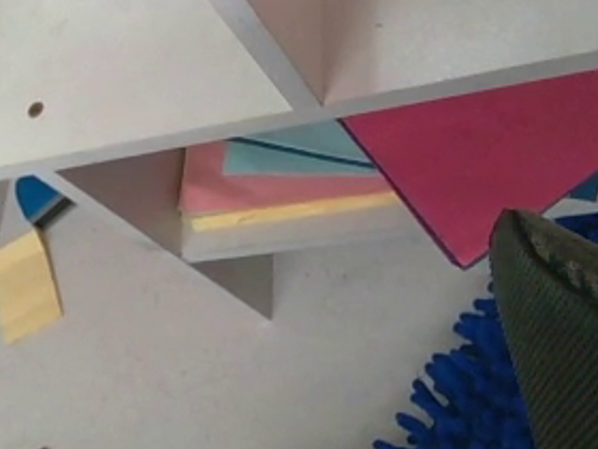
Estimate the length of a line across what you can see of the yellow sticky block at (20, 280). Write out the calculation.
Actual size ≈ 7.5 cm
Edges: (10, 244), (35, 333)
Size in pixels = √((35 - 10)² + (333 - 244)²) = 92 px
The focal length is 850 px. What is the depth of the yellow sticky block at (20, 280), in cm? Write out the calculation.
Depth = focal length × actual size / size in pixels = 850 × 7.5 / 92 = 69.3 cm
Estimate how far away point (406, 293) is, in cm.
52.0
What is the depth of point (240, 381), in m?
0.541
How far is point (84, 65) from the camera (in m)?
0.370
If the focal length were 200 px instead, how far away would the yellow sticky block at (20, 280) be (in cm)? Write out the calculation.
Depth = focal length × actual size / size in pixels = 200 × 7.5 / 92 = 16.3 cm
